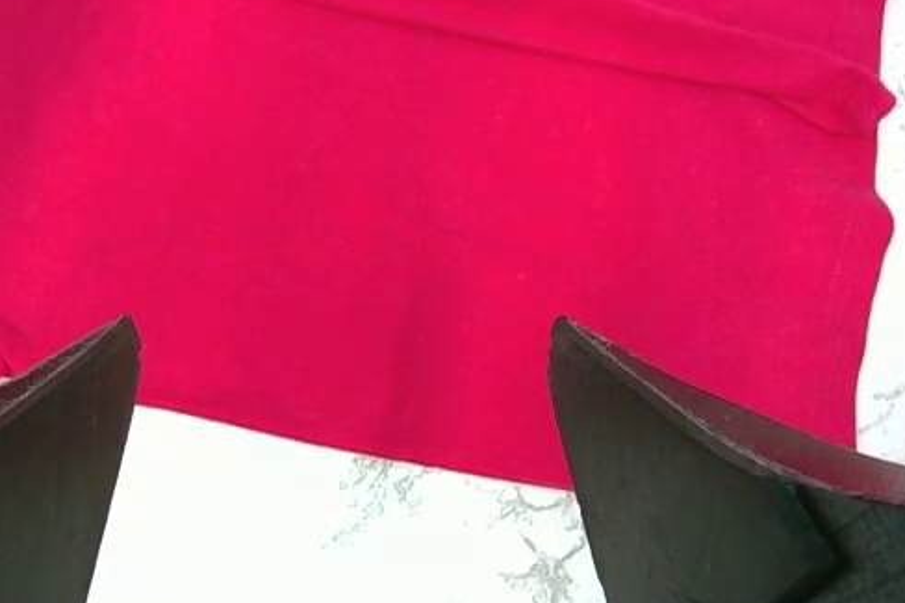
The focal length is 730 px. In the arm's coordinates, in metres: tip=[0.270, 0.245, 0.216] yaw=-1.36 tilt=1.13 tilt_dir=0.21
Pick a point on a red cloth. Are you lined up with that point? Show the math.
Red cloth: pixel (340, 102)
Spot straight below the gripper: (348, 393)
Error right in the picture ~ -0.003 m
Error up in the picture ~ 0.147 m
Picture right, in the arm's axes = (cos(yaw), sin(yaw)) = (cos(-1.36), sin(-1.36)) = (0.209, -0.978)
Picture up, in the arm's axes = (-sin(yaw), cos(yaw)) = (0.978, 0.209)
Move = error right * picture right + error up * picture up = -0.003 * (0.209, -0.978) + 0.147 * (0.978, 0.209) = (0.143, 0.034) m
Goal = tip + move = (0.270, 0.245) + (0.143, 0.034) = (0.413, 0.279) m
Length of the move = sqrt(0.143**2 + 0.034**2) = 0.147 m
Lined up (within 0.02 m)? 0.147 >= 0.02, so no
